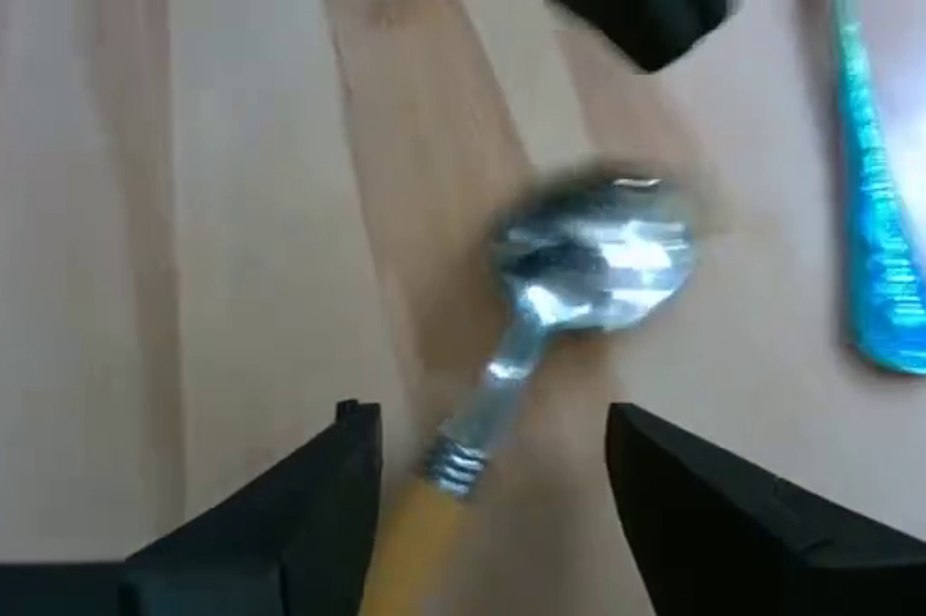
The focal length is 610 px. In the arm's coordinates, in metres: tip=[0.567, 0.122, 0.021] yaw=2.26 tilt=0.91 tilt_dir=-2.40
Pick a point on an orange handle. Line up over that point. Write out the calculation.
Orange handle: pixel (413, 532)
Where the gripper would land: (507, 456)
Gap right in the picture ≈ -0.018 m
Gap up in the picture ≈ -0.015 m
Picture right, in the arm's axes = (cos(yaw), sin(yaw)) = (cos(2.26), sin(2.26)) = (-0.636, 0.772)
Picture up, in the arm's axes = (-sin(yaw), cos(yaw)) = (-0.772, -0.636)
Move = gap right × picture right + gap up × picture up = -0.018 × (-0.636, 0.772) + (-0.015) × (-0.772, -0.636) = (0.023, -0.004) m
Target = tip + move = (0.567, 0.122) + (0.023, -0.004) = (0.590, 0.118) m
Length of the move = √(0.023² + (-0.004)²) = 0.023 m
Lined up before moving (within 0.02 m)? 0.023 ≥ 0.02, so no
